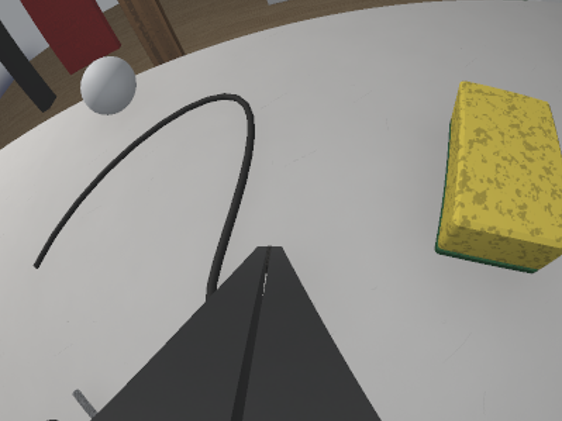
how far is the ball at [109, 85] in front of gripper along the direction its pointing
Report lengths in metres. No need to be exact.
0.10
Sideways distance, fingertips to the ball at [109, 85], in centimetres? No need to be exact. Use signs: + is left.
15
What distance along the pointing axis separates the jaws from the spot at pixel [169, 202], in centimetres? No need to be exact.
4
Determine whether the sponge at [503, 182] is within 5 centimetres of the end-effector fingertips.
no
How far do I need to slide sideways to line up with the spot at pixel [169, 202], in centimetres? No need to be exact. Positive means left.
7
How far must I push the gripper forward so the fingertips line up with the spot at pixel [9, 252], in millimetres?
42
